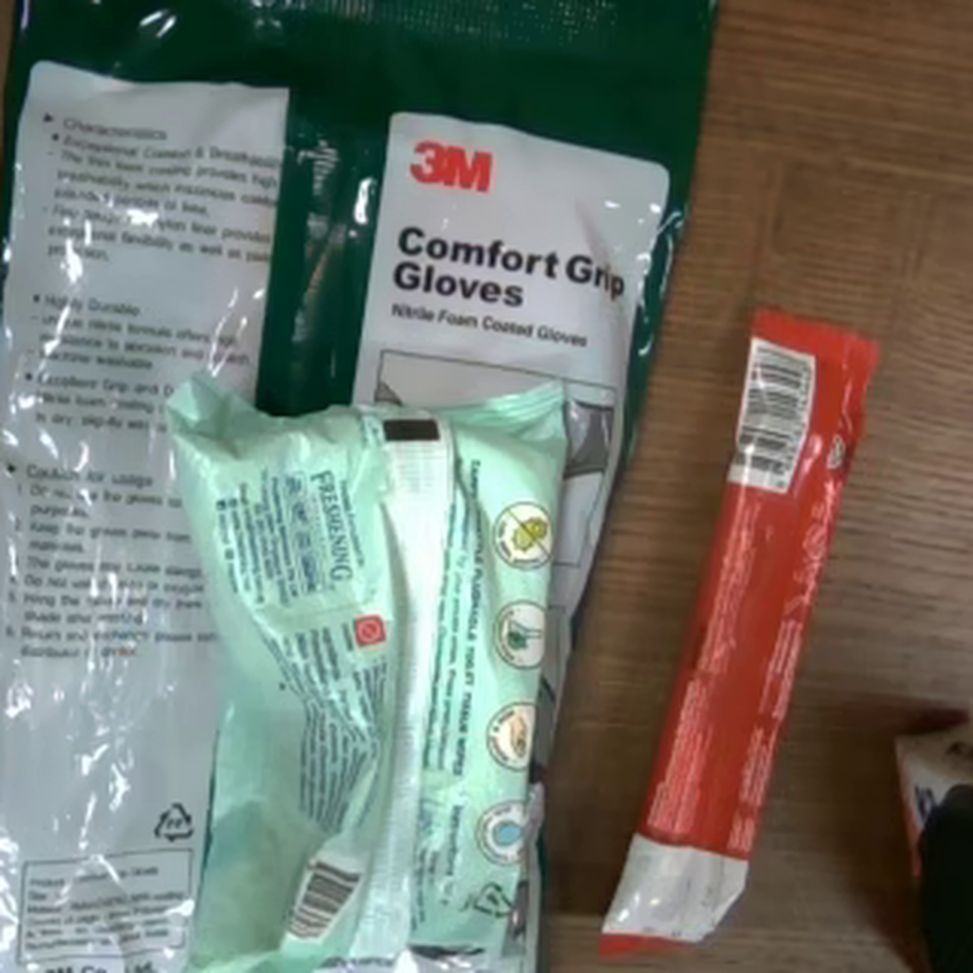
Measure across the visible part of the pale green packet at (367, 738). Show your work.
Real size ≈ 10.9 cm
Edge pixels: (367, 405), (367, 956)
Size in the image = 956 - 405 = 551 px
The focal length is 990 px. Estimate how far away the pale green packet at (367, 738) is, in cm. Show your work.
Distance from the camera = focal length · real size / size in the image = 990 · 10.9 / 551 = 19.6 cm
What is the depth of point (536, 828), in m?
0.21
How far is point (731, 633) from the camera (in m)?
0.22
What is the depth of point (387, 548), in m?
0.18
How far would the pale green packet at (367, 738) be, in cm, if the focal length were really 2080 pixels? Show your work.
Distance from the camera = focal length · real size / size in the image = 2080 · 10.9 / 551 = 41.1 cm
